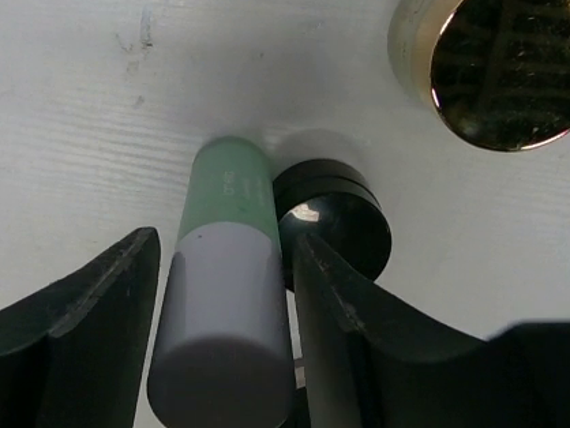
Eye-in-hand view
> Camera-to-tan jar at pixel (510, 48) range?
15.0 centimetres
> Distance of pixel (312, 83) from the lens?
19.5 centimetres
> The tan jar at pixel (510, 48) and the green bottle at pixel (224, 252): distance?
9.8 centimetres
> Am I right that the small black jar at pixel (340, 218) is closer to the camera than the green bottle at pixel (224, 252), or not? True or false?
False
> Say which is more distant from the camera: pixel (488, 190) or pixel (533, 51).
Pixel (488, 190)
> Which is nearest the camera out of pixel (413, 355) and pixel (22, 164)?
Pixel (413, 355)
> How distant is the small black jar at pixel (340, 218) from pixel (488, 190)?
7.4 centimetres
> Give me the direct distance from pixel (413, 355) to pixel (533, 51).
12.1 centimetres
